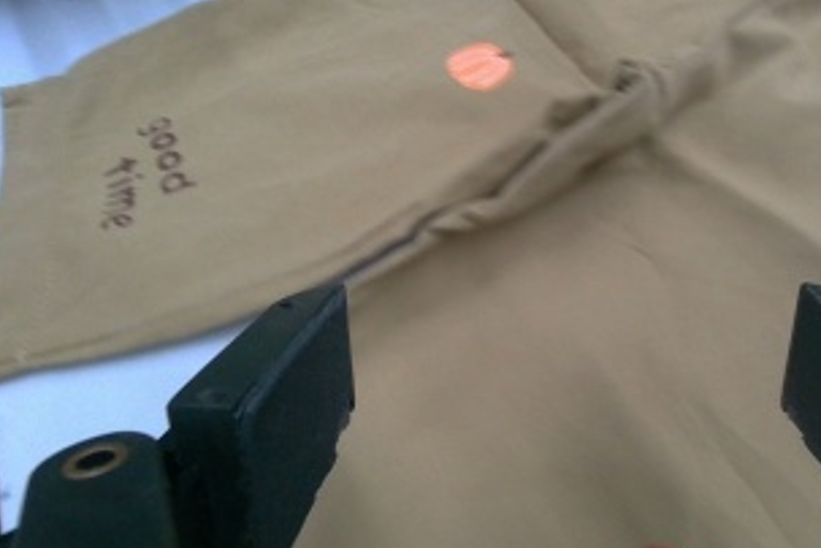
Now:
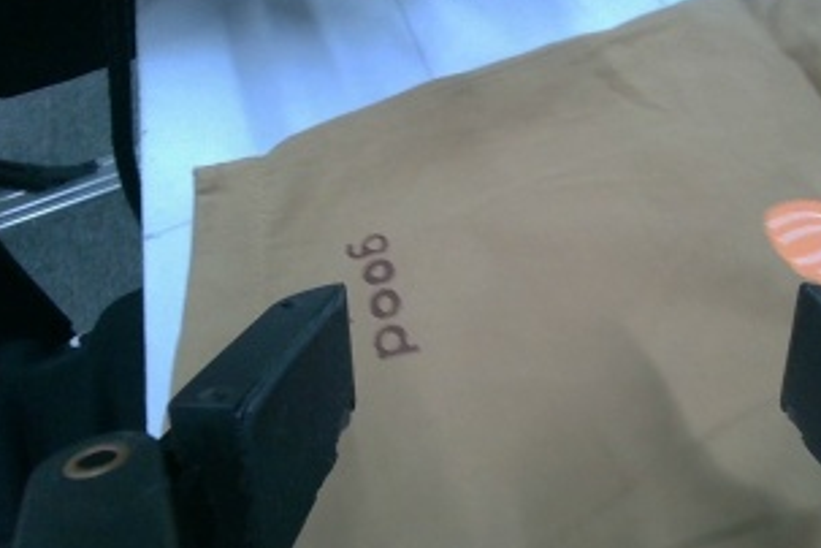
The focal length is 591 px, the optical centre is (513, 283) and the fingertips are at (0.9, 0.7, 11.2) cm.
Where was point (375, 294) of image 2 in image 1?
[160, 155]
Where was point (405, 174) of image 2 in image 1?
[182, 74]
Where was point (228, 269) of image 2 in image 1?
[36, 157]
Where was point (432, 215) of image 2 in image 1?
[205, 98]
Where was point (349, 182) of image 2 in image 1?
[137, 85]
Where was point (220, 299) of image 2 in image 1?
[30, 176]
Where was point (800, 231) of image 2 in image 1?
[469, 62]
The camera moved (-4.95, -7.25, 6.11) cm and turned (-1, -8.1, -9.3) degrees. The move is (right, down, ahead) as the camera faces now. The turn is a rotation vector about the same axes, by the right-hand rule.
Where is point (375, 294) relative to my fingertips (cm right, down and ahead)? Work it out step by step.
Same point in image 1: (160, 155)
Lens distortion: small
With the camera's turn undone = (160, 155) rotated by (1, 8.1, 9.3) degrees = (287, 108)
Disparity in y = 108 - 294 = -186 px
Pixels from centre = 108 - 283 = -175 px
Depth = (focal length * move down - pixels from centre * move ahead) / disparity = (591 * (-7.25) - (-175) * 6.11) / (-186) = (-4284.75 - (-1069.25)) / (-186) = -3215.5 / (-186) = 17.3 cm
Right of the camera = (x - centre x) * depth / focal length = (375 - 513) * 17.3 / 591 = -4.0 cm
Down from the camera = (y - centre y) * depth / focal length = (294 - 283) * 17.3 / 591 = 0.3 cm
Offset = (right, down, depth) - fingertips = (-4.0, 0.3, 17.3) - (0.9, 0.7, 11.2) = (-4.9, -0.4, 6.1) cm
If I closed now, would that point be between the fingertips? no
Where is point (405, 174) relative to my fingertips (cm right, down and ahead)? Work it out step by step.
Same point in image 1: (182, 74)
Lens distortion: small
With the camera's turn undone = (182, 74) rotated by (1, 8.1, 9.3) degrees = (318, 34)
Disparity in y = 34 - 174 = -140 px
Pixels from centre = 34 - 283 = -249 px
Depth = (focal length * move down - pixels from centre * move ahead) / disparity = (591 * (-7.25) - (-249) * 6.11) / (-140) = (-4284.75 - (-1521.39)) / (-140) = -2763.36 / (-140) = 19.7 cm
Right of the camera = (x - centre x) * depth / focal length = (405 - 513) * 19.7 / 591 = -3.6 cm
Down from the camera = (y - centre y) * depth / focal length = (174 - 283) * 19.7 / 591 = -3.6 cm
Offset = (right, down, depth) - fingertips = (-3.6, -3.6, 19.7) - (0.9, 0.7, 11.2) = (-4.5, -4.3, 8.5) cm
If I closed now, would that point be between the fingertips? no
